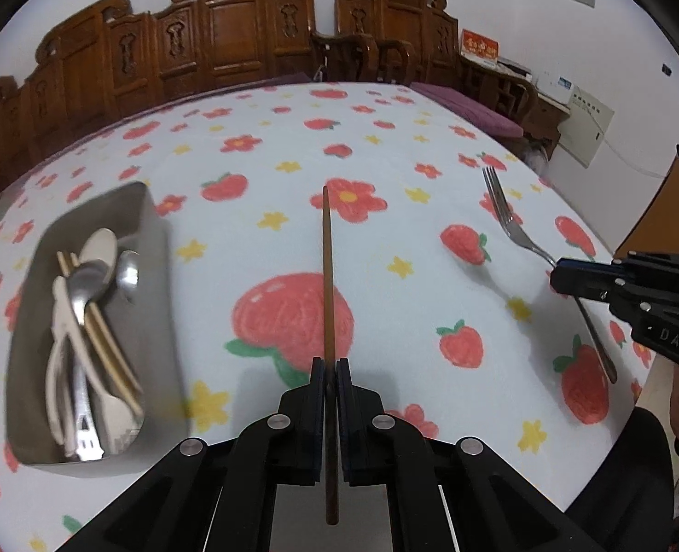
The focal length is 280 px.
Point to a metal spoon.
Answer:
(84, 282)

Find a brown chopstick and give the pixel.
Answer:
(327, 278)

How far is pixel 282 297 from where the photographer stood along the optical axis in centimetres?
18.9

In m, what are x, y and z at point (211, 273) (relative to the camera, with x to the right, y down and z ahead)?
(-0.095, -0.003, 0.196)

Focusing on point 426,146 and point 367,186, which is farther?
point 426,146

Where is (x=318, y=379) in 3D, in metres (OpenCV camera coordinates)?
(-0.008, 0.039, 0.101)

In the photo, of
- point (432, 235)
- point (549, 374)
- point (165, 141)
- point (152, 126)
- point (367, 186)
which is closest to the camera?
point (549, 374)

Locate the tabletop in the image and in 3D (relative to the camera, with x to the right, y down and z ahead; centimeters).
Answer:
(423, 135), at (13.3, -22.2, 39.4)

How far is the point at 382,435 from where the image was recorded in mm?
71

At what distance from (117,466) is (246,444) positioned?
97mm

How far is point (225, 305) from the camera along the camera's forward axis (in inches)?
7.10

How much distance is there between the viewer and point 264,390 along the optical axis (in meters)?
0.148

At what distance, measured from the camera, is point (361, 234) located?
23.3 cm

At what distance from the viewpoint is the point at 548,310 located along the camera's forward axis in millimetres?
203

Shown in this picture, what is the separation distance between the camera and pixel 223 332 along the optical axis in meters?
0.168

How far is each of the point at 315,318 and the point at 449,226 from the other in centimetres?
16.0

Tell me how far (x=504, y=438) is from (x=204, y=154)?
16.55 inches

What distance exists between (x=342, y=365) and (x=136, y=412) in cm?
13.2

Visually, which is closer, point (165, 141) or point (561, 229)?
point (561, 229)

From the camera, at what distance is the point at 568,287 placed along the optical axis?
0.135 meters
